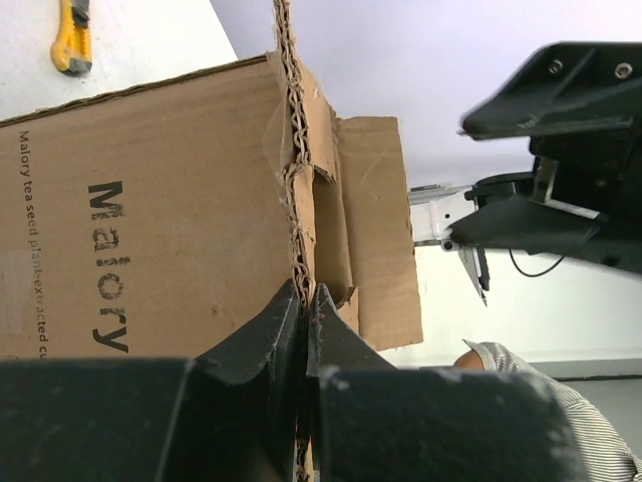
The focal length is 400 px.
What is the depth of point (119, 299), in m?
0.188
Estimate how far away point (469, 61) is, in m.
0.692
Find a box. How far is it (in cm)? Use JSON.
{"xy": [164, 205], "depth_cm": 18.4}
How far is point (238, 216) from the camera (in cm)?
17.4
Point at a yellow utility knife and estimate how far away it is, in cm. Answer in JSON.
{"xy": [72, 47], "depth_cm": 31.9}
